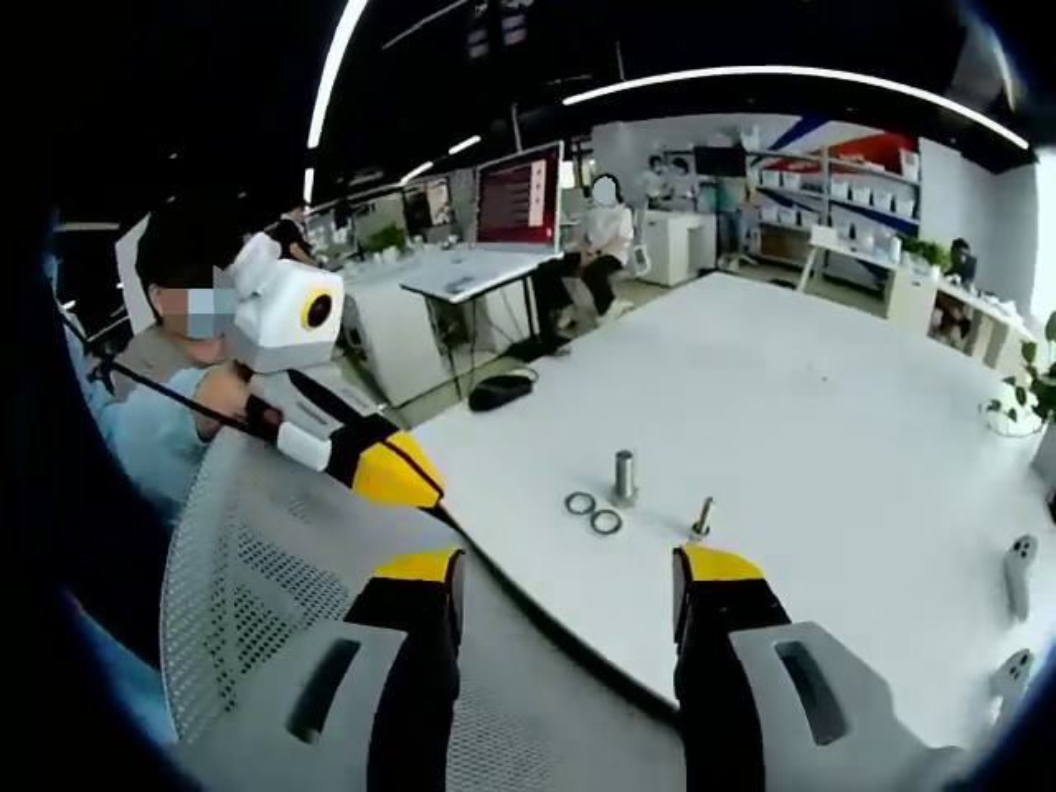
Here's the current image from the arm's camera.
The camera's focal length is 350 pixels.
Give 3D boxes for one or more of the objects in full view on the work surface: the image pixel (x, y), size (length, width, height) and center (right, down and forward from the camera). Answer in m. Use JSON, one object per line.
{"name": "metal cylinder", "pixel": [624, 494], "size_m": [0.023, 0.016, 0.067], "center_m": [0.099, 0.091, 0.349]}

